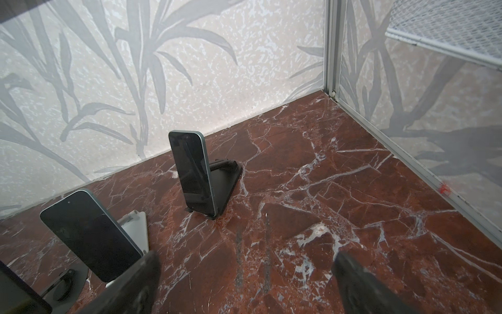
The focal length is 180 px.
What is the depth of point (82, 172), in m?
0.561
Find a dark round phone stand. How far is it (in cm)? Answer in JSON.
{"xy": [61, 293], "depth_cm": 32.8}
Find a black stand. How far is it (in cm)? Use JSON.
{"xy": [225, 169], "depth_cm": 39.7}
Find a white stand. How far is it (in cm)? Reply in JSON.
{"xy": [133, 221], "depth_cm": 37.8}
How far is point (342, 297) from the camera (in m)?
0.086
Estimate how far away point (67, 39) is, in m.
0.358
